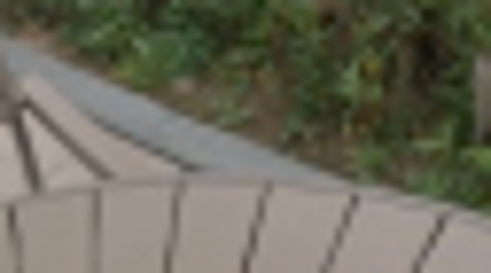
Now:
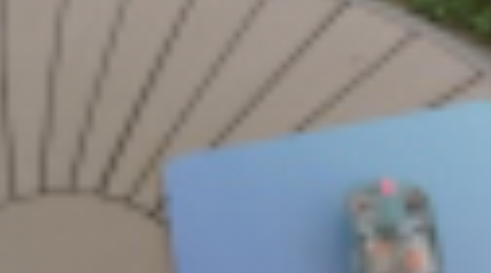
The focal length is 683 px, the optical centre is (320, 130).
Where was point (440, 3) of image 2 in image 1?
[446, 197]
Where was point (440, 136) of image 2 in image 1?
out of view
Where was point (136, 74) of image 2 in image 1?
out of view
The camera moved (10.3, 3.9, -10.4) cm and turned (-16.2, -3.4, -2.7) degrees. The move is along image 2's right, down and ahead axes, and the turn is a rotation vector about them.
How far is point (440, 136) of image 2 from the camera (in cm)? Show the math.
Same point in image 1: out of view, so can't triangulate
Depth ≈ 50.2 cm
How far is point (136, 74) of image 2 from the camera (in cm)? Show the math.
Same point in image 1: out of view, so can't triangulate
Depth ≈ 55.4 cm
